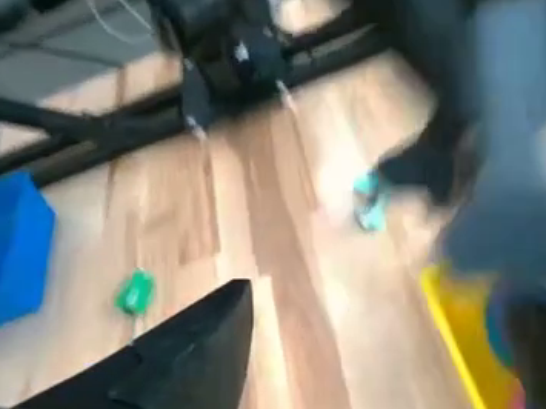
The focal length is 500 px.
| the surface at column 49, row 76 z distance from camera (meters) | 2.521 |
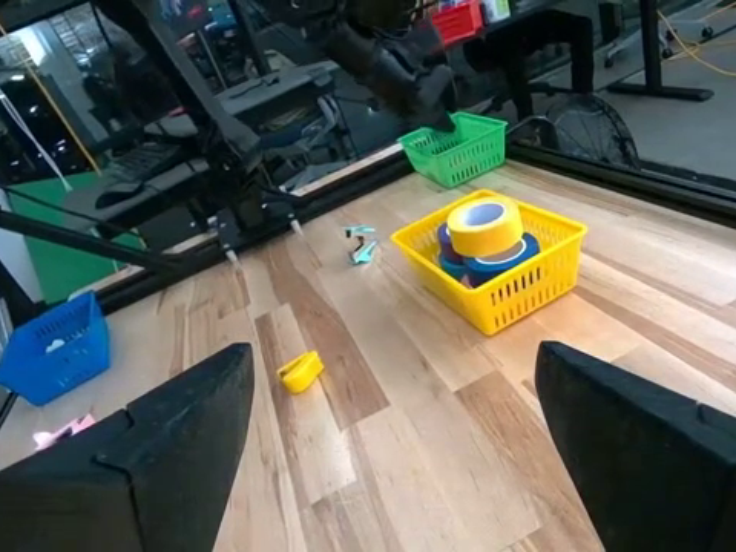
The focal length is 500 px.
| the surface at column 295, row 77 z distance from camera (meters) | 1.374 |
